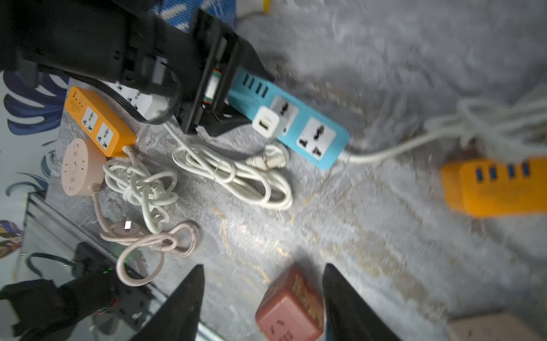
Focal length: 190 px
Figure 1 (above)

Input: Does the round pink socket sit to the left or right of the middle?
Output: Left.
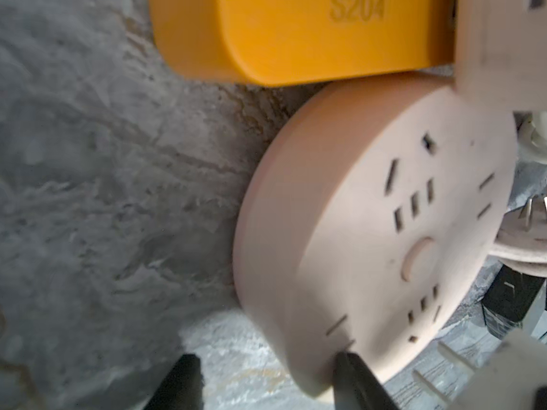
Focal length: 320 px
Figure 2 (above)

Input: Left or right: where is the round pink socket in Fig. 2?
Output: Right.
